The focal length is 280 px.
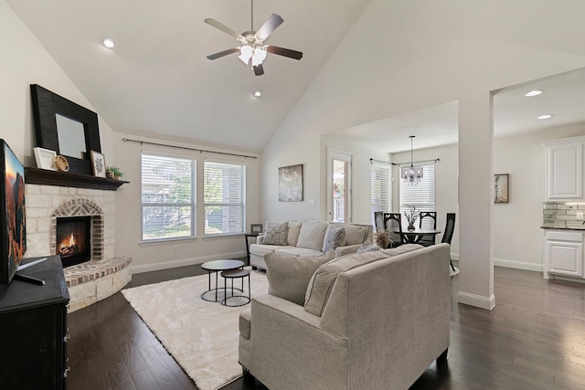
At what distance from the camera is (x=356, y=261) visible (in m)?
1.68

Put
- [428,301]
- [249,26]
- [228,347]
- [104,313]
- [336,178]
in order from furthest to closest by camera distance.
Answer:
[336,178] > [249,26] > [104,313] > [228,347] > [428,301]

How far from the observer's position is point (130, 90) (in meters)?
4.48

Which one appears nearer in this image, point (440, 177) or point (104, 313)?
point (104, 313)

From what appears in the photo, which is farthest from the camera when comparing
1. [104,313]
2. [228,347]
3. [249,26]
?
[249,26]

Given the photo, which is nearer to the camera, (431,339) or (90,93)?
(431,339)

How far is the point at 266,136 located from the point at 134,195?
10.1 feet

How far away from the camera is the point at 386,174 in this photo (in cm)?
738

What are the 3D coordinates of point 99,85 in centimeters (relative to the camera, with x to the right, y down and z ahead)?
(-293, -166, 423)

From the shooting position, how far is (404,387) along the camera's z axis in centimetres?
177

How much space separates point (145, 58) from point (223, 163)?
2.72 metres

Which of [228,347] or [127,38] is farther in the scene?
[127,38]

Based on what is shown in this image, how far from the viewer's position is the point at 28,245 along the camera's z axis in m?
3.27

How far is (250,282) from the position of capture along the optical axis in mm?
4496

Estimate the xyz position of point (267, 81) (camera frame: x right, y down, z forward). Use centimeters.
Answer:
(-47, -214, 527)

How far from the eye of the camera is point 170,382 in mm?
2045

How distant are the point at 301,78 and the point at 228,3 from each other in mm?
1993

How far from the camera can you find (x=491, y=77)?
338 centimetres

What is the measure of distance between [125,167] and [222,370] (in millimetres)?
4262

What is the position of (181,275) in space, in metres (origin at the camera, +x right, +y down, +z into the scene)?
(-1.97, 1.43, 4.95)

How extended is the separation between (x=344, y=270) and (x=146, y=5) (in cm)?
402

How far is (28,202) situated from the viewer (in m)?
3.31

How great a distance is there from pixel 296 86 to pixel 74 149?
3.93 m
